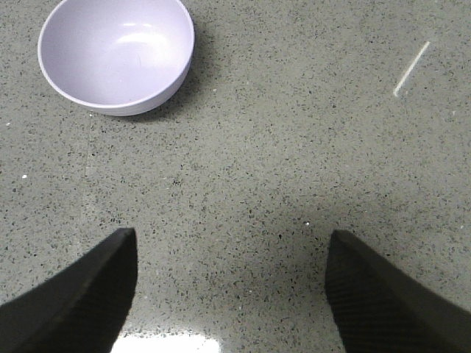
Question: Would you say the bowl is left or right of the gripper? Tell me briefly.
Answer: It's left for the bowl.

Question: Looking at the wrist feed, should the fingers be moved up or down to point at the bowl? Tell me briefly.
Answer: In the picture, up.

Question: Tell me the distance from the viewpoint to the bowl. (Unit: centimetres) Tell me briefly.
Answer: That's 36.9 centimeters.

